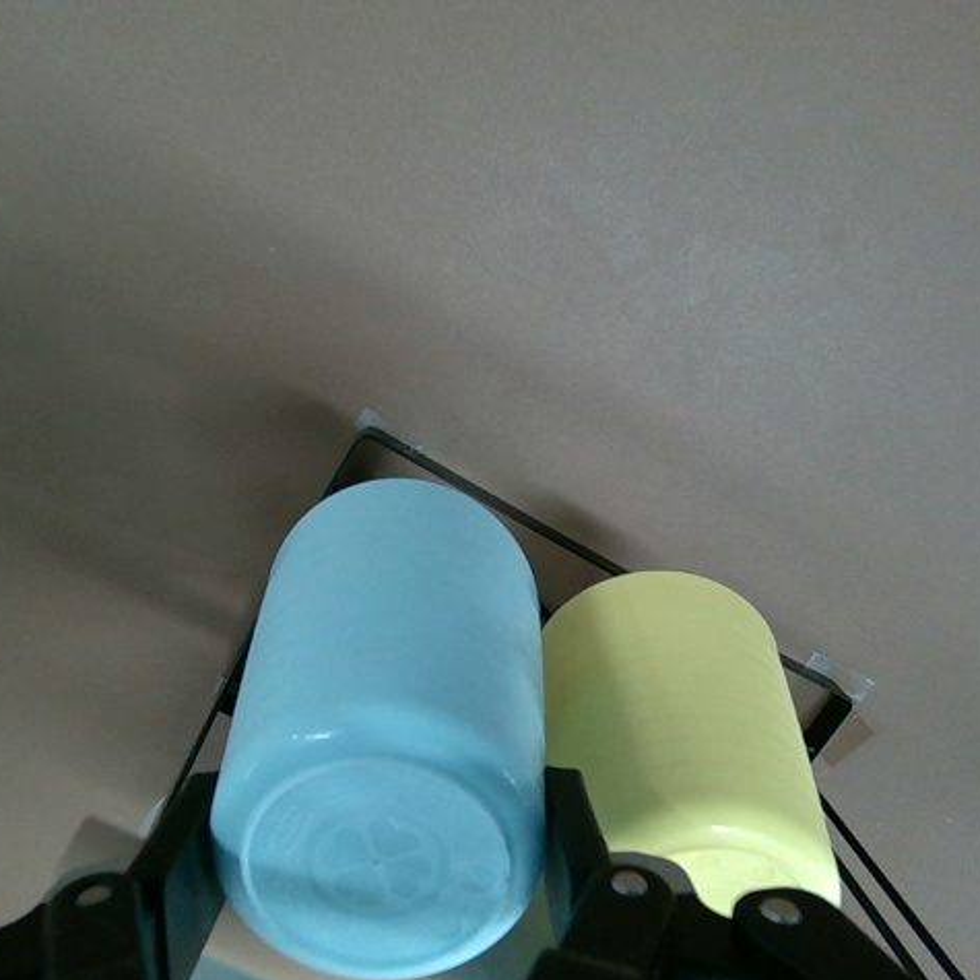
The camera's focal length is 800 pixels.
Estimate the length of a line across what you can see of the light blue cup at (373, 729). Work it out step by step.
True span ≈ 5.5 cm
Opposite edges: (232, 729), (541, 729)
Span in pixels = 541 - 232 = 309 px
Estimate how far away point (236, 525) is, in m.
0.313
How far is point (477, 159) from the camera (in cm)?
27.7
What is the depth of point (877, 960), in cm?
9.5
